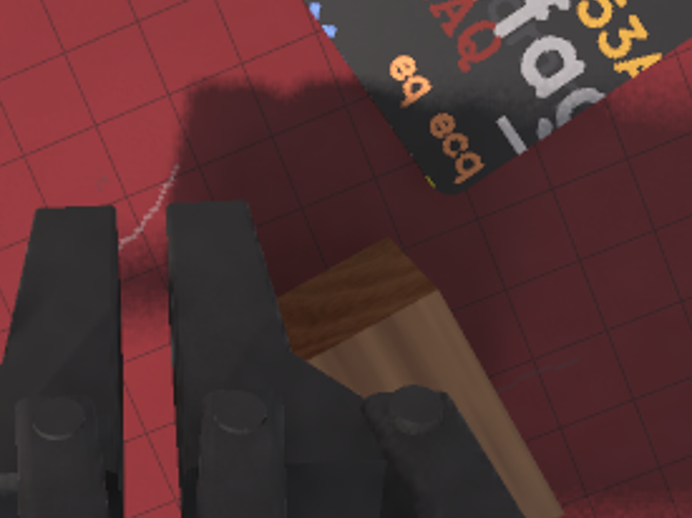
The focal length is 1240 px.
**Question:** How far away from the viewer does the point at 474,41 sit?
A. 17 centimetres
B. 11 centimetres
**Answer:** A

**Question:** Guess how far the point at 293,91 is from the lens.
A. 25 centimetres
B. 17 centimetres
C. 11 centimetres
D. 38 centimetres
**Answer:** B

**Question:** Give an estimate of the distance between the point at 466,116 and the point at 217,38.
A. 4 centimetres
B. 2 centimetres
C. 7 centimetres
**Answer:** A

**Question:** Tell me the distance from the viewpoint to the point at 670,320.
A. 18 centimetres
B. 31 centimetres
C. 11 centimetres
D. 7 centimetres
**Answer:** A

